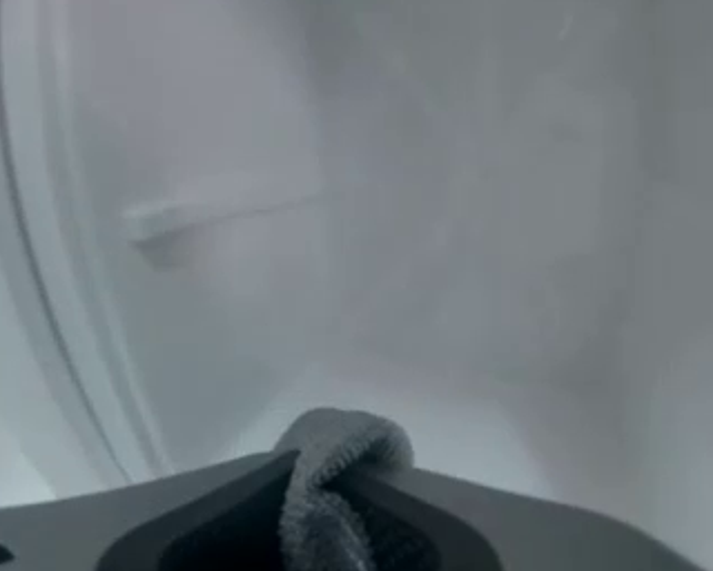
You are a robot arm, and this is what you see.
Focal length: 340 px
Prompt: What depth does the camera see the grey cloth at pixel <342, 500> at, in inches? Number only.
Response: 3.1

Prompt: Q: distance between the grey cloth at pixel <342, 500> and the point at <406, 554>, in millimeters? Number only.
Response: 22

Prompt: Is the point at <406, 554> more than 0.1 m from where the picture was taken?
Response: Nope.

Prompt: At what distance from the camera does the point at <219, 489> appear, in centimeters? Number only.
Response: 6.8

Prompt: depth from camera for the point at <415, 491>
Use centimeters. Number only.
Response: 7.3

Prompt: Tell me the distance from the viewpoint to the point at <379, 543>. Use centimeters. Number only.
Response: 7.1

